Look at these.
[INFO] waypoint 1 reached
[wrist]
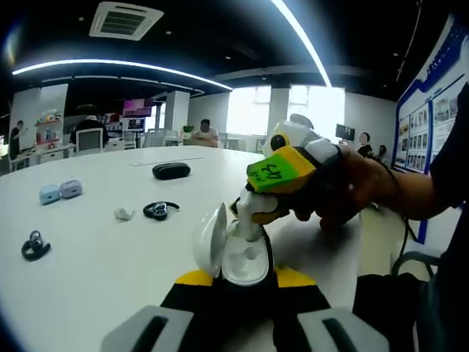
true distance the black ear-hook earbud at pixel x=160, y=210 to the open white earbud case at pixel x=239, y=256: 14.5 cm
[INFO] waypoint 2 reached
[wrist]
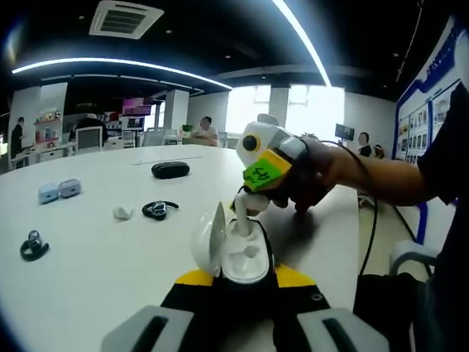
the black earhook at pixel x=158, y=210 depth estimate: 19.9 cm
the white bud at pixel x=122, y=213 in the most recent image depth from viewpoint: 17.6 cm
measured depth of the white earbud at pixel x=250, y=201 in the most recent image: 12.0 cm
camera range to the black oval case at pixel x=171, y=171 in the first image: 36.9 cm
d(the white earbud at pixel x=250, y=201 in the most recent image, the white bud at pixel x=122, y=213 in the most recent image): 15.8 cm
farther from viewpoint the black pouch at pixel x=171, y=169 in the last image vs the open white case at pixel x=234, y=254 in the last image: the black pouch
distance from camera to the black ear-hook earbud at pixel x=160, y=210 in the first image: 19.8 cm
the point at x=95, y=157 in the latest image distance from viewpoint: 62.9 cm
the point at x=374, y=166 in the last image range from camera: 21.3 cm
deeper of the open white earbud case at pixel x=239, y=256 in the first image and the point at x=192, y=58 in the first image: the point at x=192, y=58 in the first image
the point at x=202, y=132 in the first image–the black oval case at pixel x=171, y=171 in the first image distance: 317.9 cm
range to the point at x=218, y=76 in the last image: 459.3 cm
